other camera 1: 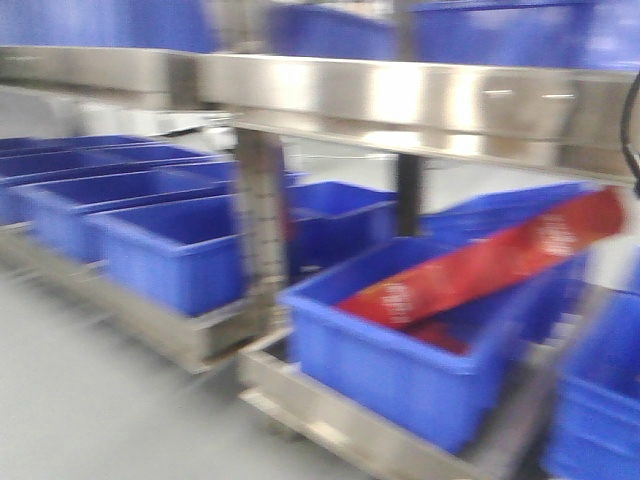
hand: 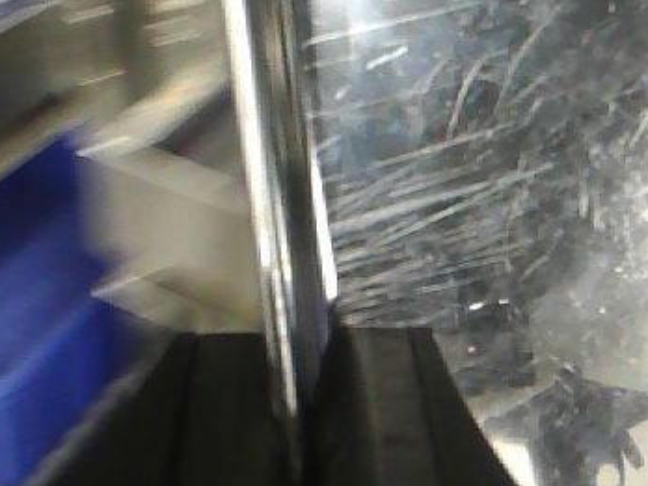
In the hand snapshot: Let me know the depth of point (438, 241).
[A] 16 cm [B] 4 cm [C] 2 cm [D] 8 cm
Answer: A
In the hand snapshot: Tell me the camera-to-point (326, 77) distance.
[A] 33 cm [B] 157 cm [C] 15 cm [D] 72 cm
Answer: C
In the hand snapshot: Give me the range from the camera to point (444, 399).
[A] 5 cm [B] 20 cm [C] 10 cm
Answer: C
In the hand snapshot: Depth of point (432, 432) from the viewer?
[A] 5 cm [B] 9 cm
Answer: B
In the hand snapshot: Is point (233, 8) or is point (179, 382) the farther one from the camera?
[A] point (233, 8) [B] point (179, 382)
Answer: A
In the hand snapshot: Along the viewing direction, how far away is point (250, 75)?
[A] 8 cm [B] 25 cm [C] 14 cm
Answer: C
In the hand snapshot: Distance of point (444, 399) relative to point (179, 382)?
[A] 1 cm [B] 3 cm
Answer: B
